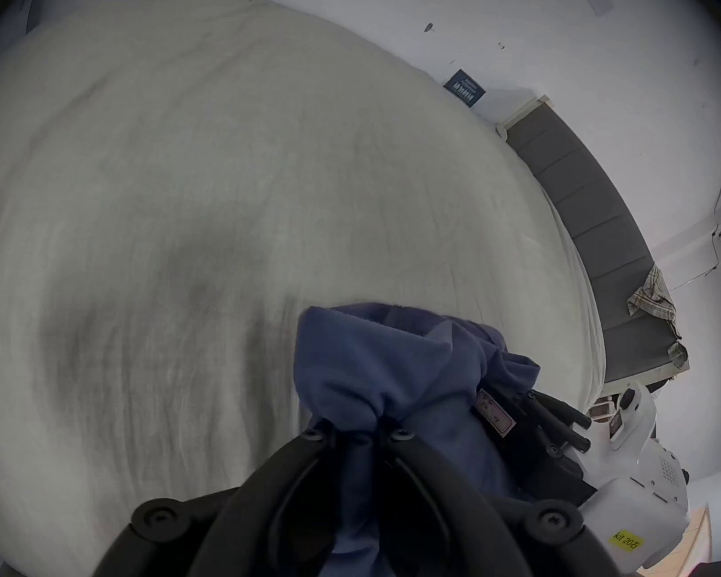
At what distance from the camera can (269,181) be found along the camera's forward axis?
6.22 inches

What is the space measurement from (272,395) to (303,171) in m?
0.157

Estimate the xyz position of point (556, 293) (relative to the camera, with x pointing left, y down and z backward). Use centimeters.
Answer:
(-42.4, 0.2, -44.5)

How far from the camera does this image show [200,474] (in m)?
0.078

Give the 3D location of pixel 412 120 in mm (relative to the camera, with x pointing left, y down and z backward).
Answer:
(-81, -263, -339)

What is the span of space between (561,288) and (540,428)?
1.694ft

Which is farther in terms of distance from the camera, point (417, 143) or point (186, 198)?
point (417, 143)

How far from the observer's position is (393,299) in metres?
0.183

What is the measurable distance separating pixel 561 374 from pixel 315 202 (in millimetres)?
478

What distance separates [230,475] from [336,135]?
0.273 m

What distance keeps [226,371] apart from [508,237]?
0.426m

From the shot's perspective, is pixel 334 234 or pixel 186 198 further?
pixel 334 234

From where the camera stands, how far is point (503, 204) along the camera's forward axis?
1.378 feet

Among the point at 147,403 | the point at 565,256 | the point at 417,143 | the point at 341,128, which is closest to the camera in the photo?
the point at 147,403

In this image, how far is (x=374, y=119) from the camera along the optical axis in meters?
0.274

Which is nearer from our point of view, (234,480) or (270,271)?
(234,480)

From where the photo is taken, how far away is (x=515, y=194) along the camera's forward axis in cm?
51.1

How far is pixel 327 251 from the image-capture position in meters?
0.165

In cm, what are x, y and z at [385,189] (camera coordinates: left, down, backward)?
(-2.3, -9.2, -22.6)

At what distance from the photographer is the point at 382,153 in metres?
0.249

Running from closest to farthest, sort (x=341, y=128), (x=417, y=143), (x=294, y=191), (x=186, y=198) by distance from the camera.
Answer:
(x=186, y=198) < (x=294, y=191) < (x=341, y=128) < (x=417, y=143)

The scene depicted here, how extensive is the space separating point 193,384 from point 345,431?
72mm

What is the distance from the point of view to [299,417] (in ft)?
0.384
